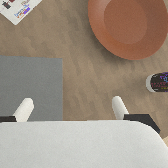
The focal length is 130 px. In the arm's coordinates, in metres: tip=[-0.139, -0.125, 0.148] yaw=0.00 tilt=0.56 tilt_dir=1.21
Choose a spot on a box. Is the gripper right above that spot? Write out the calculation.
Box: at (18, 84)
Where the gripper would land: (63, 97)
Gap right in the picture ~ -0.069 m
Gap up in the picture ~ 0.023 m
Picture right, in the arm's axes = (cos(yaw), sin(yaw)) = (cos(0.00), sin(0.00)) = (1.000, 0.000)
Picture up, in the arm's axes = (-sin(yaw), cos(yaw)) = (0.000, 1.000)
Move = gap right * picture right + gap up * picture up = -0.069 * (1.000, 0.000) + 0.023 * (0.000, 1.000) = (-0.069, 0.023) m
Target = tip + move = (-0.139, -0.125) + (-0.069, 0.023) = (-0.208, -0.102) m
Length of the move = sqrt((-0.069)**2 + 0.023**2) = 0.073 m
Lined up (within 0.02 m)? 0.073 >= 0.02, so no
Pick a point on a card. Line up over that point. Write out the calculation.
Card: at (15, 8)
Where the gripper would land: (63, 97)
Gap right in the picture ~ -0.092 m
Gap up in the picture ~ 0.177 m
Picture right, in the arm's axes = (cos(yaw), sin(yaw)) = (cos(0.00), sin(0.00)) = (1.000, 0.000)
Picture up, in the arm's axes = (-sin(yaw), cos(yaw)) = (0.000, 1.000)
Move = gap right * picture right + gap up * picture up = -0.092 * (1.000, 0.000) + 0.177 * (0.000, 1.000) = (-0.092, 0.177) m
Target = tip + move = (-0.139, -0.125) + (-0.092, 0.177) = (-0.231, 0.052) m
Length of the move = sqrt((-0.092)**2 + 0.177**2) = 0.199 m
Lined up already (within 0.02 m)? 0.199 >= 0.02, so no
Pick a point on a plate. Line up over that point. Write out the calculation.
Plate: at (129, 26)
Where the gripper would land: (63, 97)
Gap right in the picture ~ 0.156 m
Gap up in the picture ~ 0.165 m
Picture right, in the arm's axes = (cos(yaw), sin(yaw)) = (cos(0.00), sin(0.00)) = (1.000, 0.000)
Picture up, in the arm's axes = (-sin(yaw), cos(yaw)) = (0.000, 1.000)
Move = gap right * picture right + gap up * picture up = 0.156 * (1.000, 0.000) + 0.165 * (0.000, 1.000) = (0.156, 0.165) m
Target = tip + move = (-0.139, -0.125) + (0.156, 0.165) = (0.017, 0.040) m
Length of the move = sqrt(0.156**2 + 0.165**2) = 0.227 m
Lined up already (within 0.02 m)? 0.227 >= 0.02, so no
